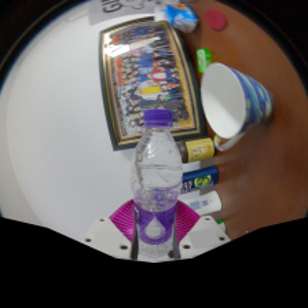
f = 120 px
From the viewpoint of this photo, point (124,90) is 38.2 cm away.
Between point (208,173) and point (91,98), the nearer to the camera turns out to be point (208,173).
The estimated depth of point (180,52) from the camera is 30.6 cm.
Point (71,232) has a depth from the camera of 67.1 cm.
